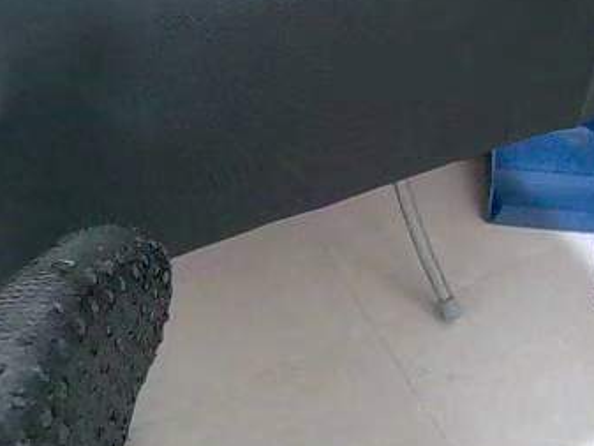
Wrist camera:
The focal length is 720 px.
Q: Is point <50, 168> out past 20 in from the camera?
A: Nope.
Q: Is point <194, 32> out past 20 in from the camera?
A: Nope.
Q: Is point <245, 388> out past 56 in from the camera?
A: Nope.
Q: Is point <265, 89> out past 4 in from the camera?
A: Yep.
